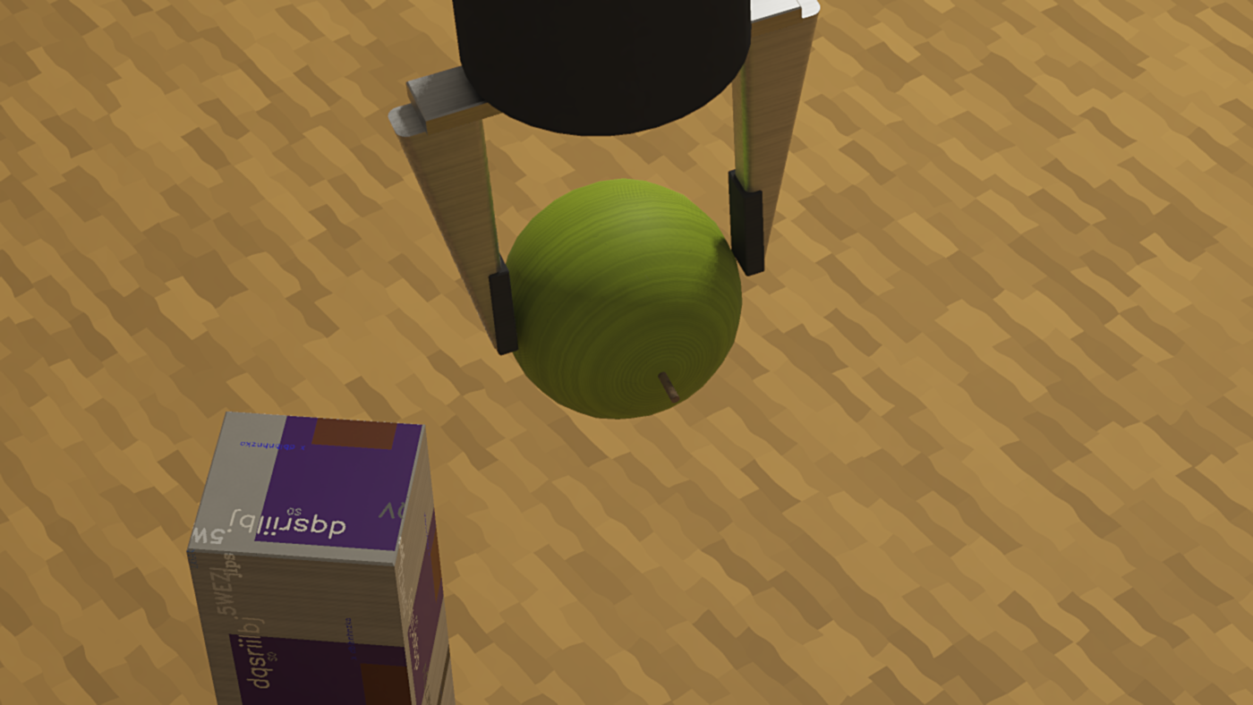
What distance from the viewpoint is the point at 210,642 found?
101.7 centimetres

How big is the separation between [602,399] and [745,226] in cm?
6.3

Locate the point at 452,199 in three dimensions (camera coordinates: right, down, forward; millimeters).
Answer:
(-46, -40, 776)

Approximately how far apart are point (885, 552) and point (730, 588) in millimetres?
67

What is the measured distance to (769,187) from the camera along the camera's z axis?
819 millimetres

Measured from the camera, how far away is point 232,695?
40.85 inches

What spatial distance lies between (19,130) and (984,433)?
0.494 metres

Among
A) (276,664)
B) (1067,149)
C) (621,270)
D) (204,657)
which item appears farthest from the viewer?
(1067,149)

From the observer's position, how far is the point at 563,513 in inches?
48.85

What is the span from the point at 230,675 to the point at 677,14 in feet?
1.308

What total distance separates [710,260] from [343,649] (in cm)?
25.9

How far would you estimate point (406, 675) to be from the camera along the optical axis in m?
1.018

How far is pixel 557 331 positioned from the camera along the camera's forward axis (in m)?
0.815

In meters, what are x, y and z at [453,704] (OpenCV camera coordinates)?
(-0.067, 0.135, 1.128)

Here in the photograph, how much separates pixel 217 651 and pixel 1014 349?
0.434m

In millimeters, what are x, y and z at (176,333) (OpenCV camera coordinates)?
(-202, -9, 1321)

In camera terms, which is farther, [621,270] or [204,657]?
[204,657]

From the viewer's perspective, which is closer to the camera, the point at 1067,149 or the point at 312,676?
the point at 312,676

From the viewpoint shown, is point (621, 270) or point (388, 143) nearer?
point (621, 270)

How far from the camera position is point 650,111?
28.92 inches

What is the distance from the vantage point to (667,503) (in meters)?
1.243

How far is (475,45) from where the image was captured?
737mm

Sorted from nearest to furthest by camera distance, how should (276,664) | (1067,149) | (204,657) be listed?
(276,664), (204,657), (1067,149)
